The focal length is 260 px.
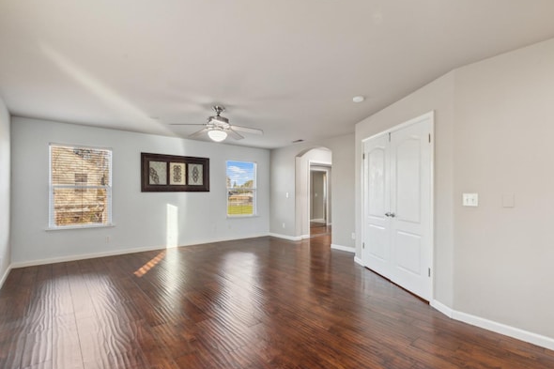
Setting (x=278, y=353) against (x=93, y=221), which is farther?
(x=93, y=221)

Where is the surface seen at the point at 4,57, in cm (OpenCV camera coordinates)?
(-261, -121, 264)

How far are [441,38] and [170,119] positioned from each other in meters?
4.15

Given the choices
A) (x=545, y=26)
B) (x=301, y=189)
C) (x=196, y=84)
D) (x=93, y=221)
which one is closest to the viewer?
(x=545, y=26)

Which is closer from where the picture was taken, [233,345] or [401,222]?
[233,345]

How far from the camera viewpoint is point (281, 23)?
2.03 meters

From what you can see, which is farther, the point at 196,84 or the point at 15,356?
the point at 196,84

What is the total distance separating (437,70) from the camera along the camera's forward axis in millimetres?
2759

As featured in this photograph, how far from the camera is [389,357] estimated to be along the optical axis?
6.71 feet

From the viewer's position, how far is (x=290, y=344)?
224 centimetres

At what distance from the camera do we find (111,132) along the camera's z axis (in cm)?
555

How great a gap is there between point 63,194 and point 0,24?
3811 mm

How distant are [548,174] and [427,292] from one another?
5.63 feet

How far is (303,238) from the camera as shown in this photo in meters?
7.36

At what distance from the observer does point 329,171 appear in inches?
402

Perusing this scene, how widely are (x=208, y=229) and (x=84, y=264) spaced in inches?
104

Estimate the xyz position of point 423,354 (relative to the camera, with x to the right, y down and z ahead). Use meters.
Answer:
(1.19, 1.38, 2.07)

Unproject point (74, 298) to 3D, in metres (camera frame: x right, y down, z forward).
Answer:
(-2.52, 1.42, 3.35)

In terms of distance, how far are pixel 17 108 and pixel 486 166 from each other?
6.39 metres

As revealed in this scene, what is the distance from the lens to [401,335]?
2.36 m

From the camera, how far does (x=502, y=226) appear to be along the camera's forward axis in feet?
7.85

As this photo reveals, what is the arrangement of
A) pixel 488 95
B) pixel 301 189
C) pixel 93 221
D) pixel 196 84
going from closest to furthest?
pixel 488 95, pixel 196 84, pixel 93 221, pixel 301 189

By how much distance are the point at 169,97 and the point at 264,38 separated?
75.6 inches
